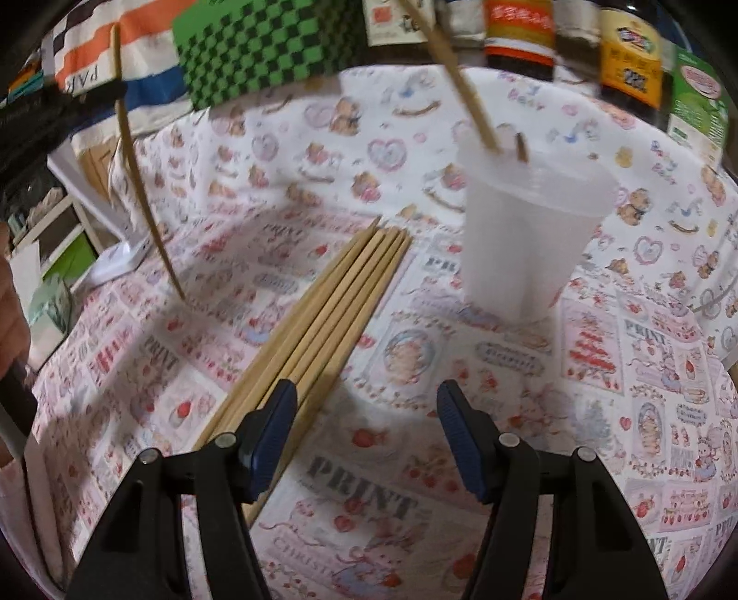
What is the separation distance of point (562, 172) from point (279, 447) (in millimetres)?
208

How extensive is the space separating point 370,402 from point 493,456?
8.1 centimetres

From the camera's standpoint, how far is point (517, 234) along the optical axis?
0.401 feet

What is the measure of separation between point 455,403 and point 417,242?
0.544ft

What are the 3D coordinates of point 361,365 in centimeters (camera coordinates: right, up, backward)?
(-0.3, -3.0, -15.7)

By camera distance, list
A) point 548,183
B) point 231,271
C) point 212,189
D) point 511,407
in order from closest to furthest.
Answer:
point 548,183, point 511,407, point 231,271, point 212,189

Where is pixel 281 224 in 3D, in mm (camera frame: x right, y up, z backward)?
(-90, 91, -275)

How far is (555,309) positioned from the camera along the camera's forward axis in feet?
0.561

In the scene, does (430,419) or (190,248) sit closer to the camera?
(430,419)

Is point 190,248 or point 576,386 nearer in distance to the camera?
point 576,386

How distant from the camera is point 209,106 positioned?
0.663 ft

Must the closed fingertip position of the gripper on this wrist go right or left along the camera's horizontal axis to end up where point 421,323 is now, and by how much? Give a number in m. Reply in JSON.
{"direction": "right", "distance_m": 0.033}

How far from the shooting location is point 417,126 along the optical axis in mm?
189

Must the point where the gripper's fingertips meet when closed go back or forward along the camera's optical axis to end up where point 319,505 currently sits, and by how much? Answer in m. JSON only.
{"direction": "back", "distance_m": 0.023}

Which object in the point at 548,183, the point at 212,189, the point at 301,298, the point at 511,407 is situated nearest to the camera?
the point at 548,183

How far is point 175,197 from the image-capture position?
372 mm

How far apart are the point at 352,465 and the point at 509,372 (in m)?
0.099

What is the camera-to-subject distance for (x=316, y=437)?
13.0 centimetres

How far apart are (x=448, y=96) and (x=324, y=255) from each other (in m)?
0.165

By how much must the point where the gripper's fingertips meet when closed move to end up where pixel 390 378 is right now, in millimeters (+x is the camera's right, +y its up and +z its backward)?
(11, 0, -21)

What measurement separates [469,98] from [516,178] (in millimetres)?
41

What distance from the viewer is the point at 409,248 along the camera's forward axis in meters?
0.227

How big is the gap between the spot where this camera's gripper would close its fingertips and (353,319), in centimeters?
6.0

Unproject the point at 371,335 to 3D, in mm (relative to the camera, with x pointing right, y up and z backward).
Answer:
(3, -15, -171)

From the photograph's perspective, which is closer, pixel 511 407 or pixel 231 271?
pixel 511 407

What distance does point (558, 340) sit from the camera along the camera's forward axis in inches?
6.03

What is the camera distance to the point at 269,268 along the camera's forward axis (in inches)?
8.88
